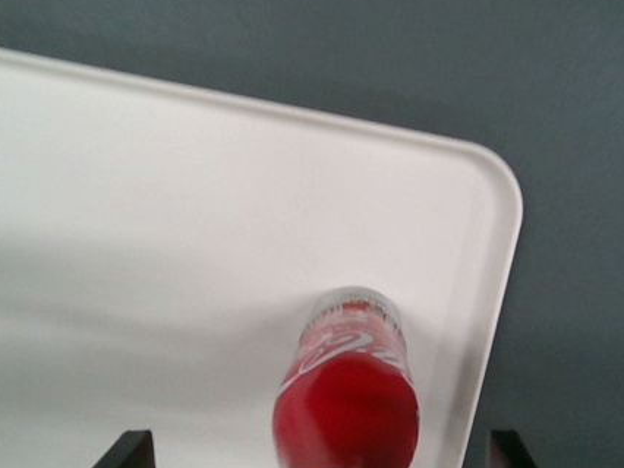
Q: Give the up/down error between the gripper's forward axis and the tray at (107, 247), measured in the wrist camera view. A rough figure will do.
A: Up 34 millimeters.
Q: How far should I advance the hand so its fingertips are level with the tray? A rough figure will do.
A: 156 millimeters.
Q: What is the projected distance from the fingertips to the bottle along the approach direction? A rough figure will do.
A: 22 millimeters.
